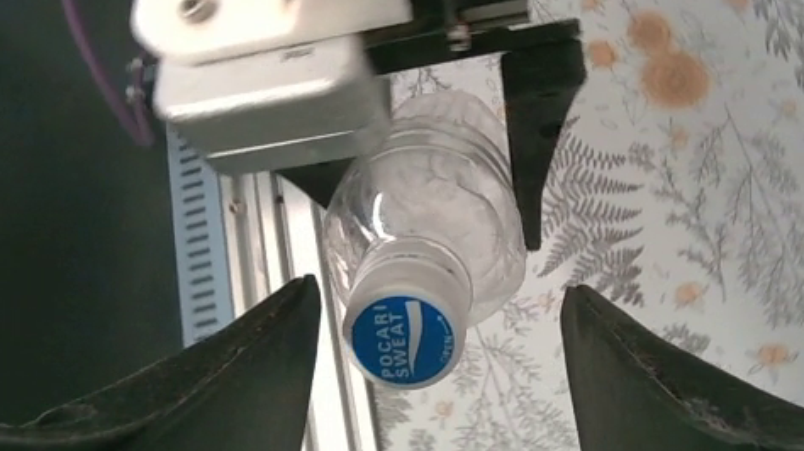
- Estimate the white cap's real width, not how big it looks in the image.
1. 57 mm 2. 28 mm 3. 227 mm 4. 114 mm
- 2
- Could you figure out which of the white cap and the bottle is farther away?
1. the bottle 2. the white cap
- 1
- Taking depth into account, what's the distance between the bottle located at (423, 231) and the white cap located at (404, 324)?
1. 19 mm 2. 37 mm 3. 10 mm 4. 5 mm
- 2
